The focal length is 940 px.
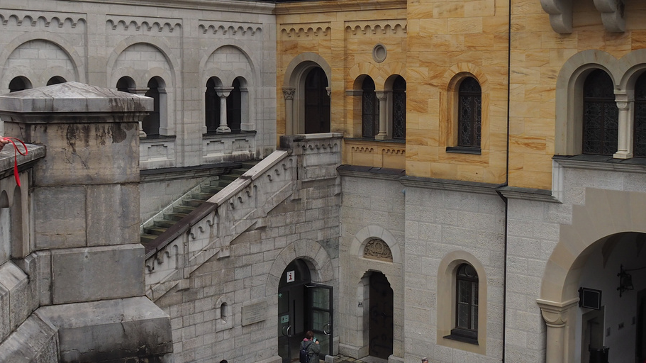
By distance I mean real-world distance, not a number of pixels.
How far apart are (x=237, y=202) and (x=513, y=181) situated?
7.00m

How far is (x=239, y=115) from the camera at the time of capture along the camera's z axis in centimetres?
2872

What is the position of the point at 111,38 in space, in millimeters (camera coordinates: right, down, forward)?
(-5502, -3731, 24838)

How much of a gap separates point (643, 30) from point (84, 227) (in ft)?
49.2

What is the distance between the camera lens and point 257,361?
81.6 feet

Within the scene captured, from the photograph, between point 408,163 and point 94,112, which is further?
point 408,163

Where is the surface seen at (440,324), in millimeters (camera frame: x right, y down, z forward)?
(2929, 3551, 23422)

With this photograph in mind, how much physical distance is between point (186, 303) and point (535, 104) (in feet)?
31.1

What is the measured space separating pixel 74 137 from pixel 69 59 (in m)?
18.4

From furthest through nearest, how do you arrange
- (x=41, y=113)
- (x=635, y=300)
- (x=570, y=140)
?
(x=635, y=300) > (x=570, y=140) > (x=41, y=113)

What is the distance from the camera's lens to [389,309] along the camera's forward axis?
2657 cm

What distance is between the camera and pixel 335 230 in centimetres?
2673

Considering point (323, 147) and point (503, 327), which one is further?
point (323, 147)

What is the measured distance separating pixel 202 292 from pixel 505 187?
25.5 ft

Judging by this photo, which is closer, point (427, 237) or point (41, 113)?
point (41, 113)

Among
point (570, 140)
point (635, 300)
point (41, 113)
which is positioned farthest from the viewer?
point (635, 300)

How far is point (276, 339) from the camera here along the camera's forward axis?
25.5 metres

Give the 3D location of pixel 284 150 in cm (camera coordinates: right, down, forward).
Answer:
(-102, -83, 2529)

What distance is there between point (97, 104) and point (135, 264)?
1.17 m

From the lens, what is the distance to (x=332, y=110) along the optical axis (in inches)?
1085

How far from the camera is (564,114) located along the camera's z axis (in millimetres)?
20251

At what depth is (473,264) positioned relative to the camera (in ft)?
73.9

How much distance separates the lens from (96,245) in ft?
22.0
